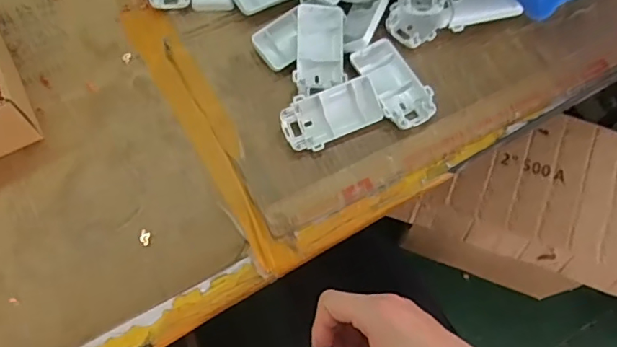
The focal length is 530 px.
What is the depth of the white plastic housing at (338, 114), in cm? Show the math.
Edges: (284, 136), (376, 94)
Physical size ≈ 9.5 cm
Apparent size = √((376 - 284)² + (136 - 94)²) = 101 px
Distance = focal length · physical size / apparent size = 530 · 9.5 / 101 = 49.9 cm
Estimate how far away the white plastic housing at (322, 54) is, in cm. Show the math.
Edges: (319, 4), (319, 91)
Physical size ≈ 8.5 cm
Apparent size = 91 - 4 = 87 px
Distance = focal length · physical size / apparent size = 530 · 8.5 / 87 = 51.8 cm
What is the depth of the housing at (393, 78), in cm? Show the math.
Edges: (370, 44), (421, 124)
Physical size ≈ 9.3 cm
Apparent size = √((421 - 370)² + (124 - 44)²) = 95 px
Distance = focal length · physical size / apparent size = 530 · 9.3 / 95 = 51.9 cm
